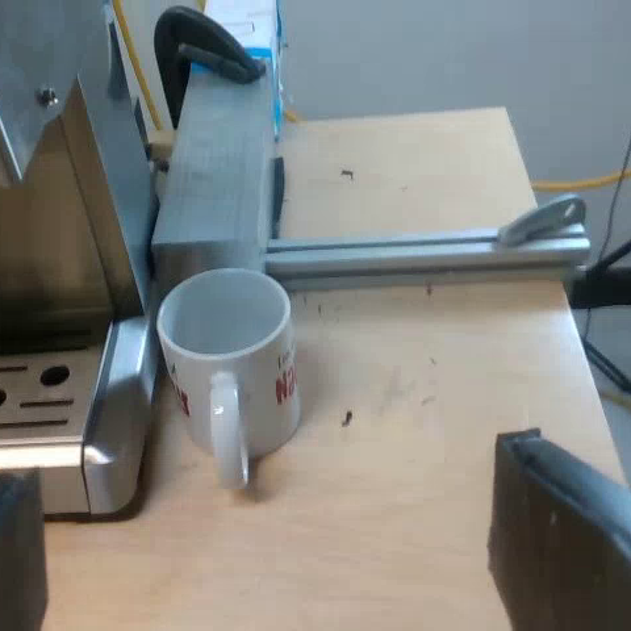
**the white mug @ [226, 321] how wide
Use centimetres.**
7.4 centimetres

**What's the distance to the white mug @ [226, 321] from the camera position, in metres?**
0.523 metres

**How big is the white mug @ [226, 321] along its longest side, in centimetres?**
12.0 centimetres

